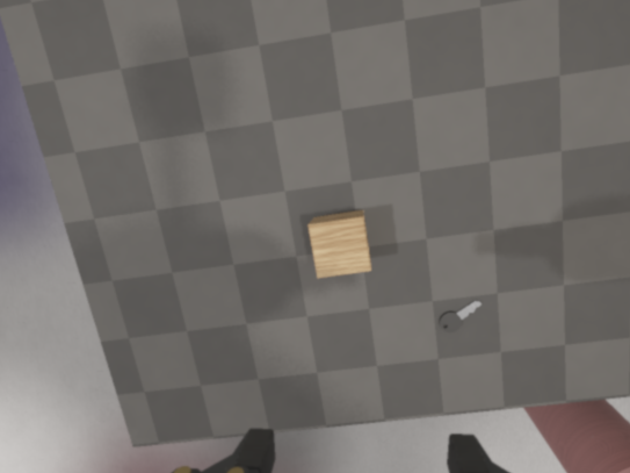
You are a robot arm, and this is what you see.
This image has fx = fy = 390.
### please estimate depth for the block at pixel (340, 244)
Approx. 29.6 centimeters.

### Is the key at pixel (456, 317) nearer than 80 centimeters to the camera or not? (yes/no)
Yes.

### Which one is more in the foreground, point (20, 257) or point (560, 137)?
Point (560, 137).

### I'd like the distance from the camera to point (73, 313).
Approx. 115.4 centimeters.

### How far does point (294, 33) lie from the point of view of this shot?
Approx. 31.3 centimeters.

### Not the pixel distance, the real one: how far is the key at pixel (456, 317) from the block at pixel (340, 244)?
Approx. 13.2 centimeters.

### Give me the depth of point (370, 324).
Approx. 35.0 centimeters.

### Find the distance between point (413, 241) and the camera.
Approx. 33.1 centimeters.

